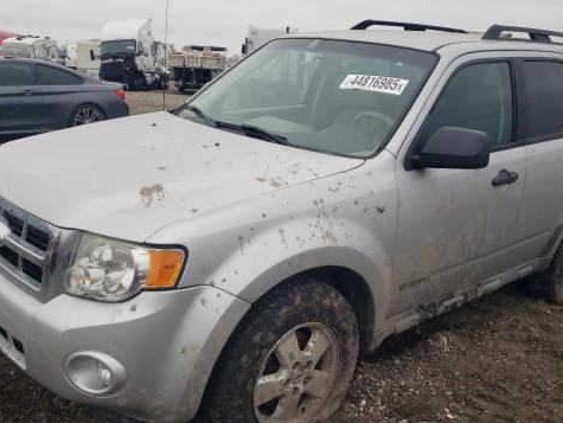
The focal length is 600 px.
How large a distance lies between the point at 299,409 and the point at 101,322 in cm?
106

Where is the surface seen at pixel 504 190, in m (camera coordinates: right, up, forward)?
(1.24, 0.12, 3.30)

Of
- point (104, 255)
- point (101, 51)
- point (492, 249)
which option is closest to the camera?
point (104, 255)

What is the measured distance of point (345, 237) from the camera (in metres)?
2.51

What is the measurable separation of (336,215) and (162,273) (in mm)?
794

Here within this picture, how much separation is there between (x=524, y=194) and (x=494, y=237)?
1.06 feet

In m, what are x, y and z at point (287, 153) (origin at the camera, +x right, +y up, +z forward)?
(0.03, 0.27, 2.78)

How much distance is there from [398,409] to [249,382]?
100 cm

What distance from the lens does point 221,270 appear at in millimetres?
2156

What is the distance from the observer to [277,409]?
101 inches

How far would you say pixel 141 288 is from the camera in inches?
81.2

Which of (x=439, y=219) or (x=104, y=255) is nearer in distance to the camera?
(x=104, y=255)

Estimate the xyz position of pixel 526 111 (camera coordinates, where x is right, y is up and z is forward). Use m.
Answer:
(1.46, 0.59, 3.55)

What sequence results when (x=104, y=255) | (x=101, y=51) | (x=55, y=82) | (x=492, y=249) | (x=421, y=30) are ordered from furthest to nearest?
1. (x=101, y=51)
2. (x=55, y=82)
3. (x=421, y=30)
4. (x=492, y=249)
5. (x=104, y=255)

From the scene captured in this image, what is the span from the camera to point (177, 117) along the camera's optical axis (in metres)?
3.55

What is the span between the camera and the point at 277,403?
258cm

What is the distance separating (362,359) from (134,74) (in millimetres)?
23871

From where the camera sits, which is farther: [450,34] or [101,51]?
[101,51]

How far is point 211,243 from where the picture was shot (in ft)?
6.99

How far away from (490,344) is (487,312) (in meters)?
0.50

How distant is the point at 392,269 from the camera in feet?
9.20

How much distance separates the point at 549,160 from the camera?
361cm

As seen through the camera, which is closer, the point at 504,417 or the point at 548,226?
the point at 504,417
